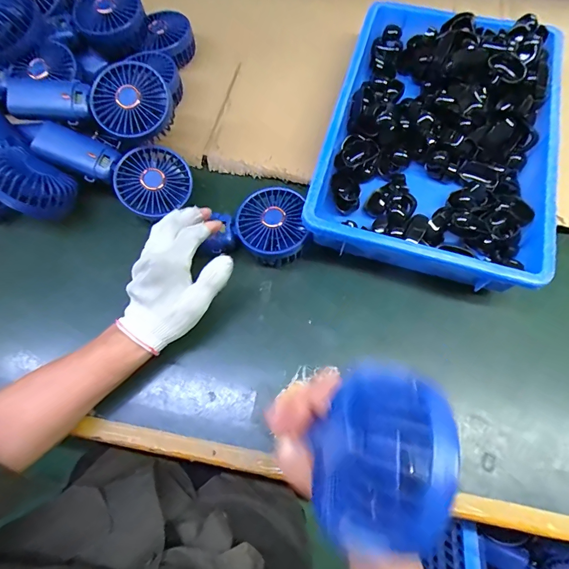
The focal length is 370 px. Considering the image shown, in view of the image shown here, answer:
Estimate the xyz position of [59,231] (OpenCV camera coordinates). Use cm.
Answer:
(-32.3, -7.6, 52.8)

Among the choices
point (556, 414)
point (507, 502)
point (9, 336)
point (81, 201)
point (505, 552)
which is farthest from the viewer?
point (9, 336)

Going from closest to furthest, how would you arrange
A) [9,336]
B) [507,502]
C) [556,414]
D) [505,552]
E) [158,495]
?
1. [507,502]
2. [556,414]
3. [158,495]
4. [505,552]
5. [9,336]

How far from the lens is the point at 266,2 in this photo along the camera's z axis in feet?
1.930

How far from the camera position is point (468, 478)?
35.1 cm

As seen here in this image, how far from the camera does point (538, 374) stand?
38.9 centimetres

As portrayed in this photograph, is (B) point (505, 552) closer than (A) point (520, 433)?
No

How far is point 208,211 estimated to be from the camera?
16.13 inches

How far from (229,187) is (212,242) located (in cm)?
11.2

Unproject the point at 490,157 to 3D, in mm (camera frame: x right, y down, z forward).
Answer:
(246, -152, 438)

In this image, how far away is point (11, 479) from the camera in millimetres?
313

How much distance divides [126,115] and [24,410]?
322 mm

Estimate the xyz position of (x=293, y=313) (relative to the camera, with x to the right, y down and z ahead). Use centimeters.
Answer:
(1.0, 3.3, 42.2)

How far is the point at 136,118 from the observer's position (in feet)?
1.381

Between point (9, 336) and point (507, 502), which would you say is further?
point (9, 336)

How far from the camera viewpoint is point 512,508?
337mm

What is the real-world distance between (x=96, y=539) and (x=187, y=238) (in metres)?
0.317

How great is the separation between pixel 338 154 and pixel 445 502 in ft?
1.232

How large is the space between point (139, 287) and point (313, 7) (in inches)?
21.91

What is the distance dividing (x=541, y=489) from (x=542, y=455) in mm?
31

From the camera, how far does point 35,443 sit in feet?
1.119

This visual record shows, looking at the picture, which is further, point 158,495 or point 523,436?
point 158,495

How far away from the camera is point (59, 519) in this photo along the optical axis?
14.92 inches
